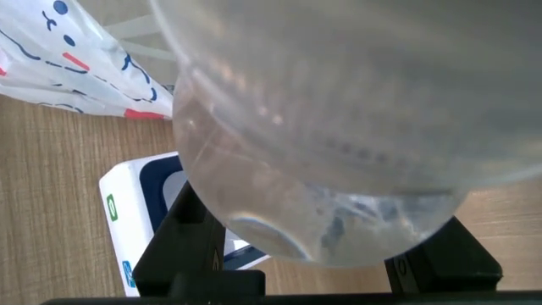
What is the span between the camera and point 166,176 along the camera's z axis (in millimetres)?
182

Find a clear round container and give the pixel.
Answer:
(339, 127)

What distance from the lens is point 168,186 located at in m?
0.18
